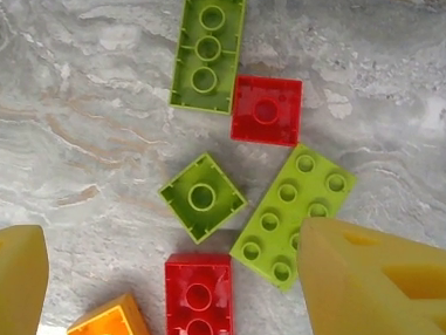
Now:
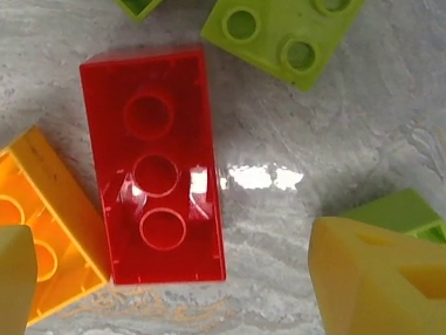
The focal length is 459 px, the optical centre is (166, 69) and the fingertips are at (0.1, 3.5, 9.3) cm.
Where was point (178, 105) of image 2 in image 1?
[215, 292]
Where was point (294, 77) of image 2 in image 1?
[279, 284]
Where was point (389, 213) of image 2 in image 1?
out of view
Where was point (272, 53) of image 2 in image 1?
[267, 269]
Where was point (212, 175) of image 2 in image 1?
out of view
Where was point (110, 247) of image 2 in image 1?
out of view
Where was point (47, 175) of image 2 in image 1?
[136, 325]
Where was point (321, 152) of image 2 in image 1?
[299, 332]
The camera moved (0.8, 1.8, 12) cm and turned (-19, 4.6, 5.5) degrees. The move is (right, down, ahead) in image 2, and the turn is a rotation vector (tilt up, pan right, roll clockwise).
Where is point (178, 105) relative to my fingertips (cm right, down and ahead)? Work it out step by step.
Match in image 1: (215, 292)
Lens distortion: small
With the camera's turn undone = (215, 292) rotated by (19, -4.6, -5.5) degrees = (187, 121)
Disparity in y = 121 - 105 = 16 px
Pixels from centre = 121 - 69 = 52 px
Depth = (focal length · move down - pixels from centre · move ahead) / disparity = (459 · 1.8 - 52 · 12) / 16 = (826.2 - 624) / 16 = 202.2 / 16 = 12.6 cm
Right of the camera = (x - centre x) · depth / focal length = (178 - 166) · 12.6 / 459 = 0.3 cm
Down from the camera = (y - centre y) · depth / focal length = (105 - 69) · 12.6 / 459 = 1.0 cm
From the fingertips = (right, down, depth) - fingertips = (0.3, 1.0, 12.6) - (0.1, 3.5, 9.3) = (0.2, -2.5, 3.3) cm
Between the fingers? no
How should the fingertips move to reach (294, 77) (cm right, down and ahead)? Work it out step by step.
Match in image 1: (279, 284)
Lens distortion: small
With the camera's turn undone = (279, 284) rotated by (19, -4.6, -5.5) degrees = (244, 108)
Disparity in x = 244 - 294 = -50 px
Pixels from centre = 244 - 166 = 78 px
Depth = (focal length · move right - pixels from centre · move ahead) / disparity = (459 · 0.8 - 78 · 12) / (-50) = (367.2 - 936) / (-50) = -568.8 / (-50) = 11.4 cm
Right of the camera = (x - centre x) · depth / focal length = (294 - 166) · 11.4 / 459 = 3.2 cm
Down from the camera = (y - centre y) · depth / focal length = (77 - 69) · 11.4 / 459 = 0.2 cm
From the fingertips = (right, down, depth) - fingertips = (3.2, 0.2, 11.4) - (0.1, 3.5, 9.3) = (3.1, -3.3, 2.1) cm
Between the fingers? no
